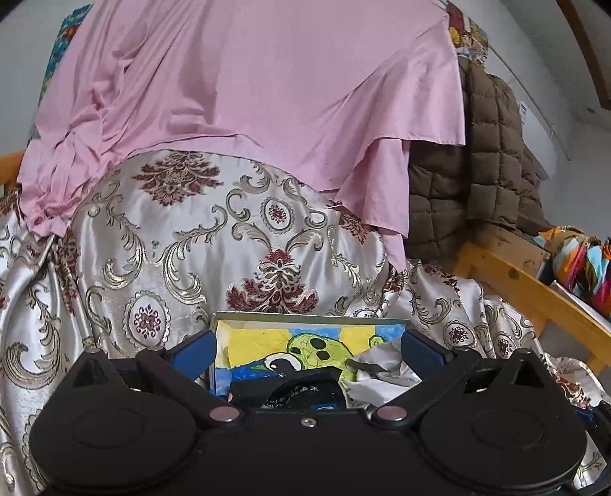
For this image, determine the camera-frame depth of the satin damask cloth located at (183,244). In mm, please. ~384 millimetres.
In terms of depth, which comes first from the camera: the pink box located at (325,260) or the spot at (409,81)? I don't see a pink box.
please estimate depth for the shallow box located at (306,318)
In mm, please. ~439 millimetres.
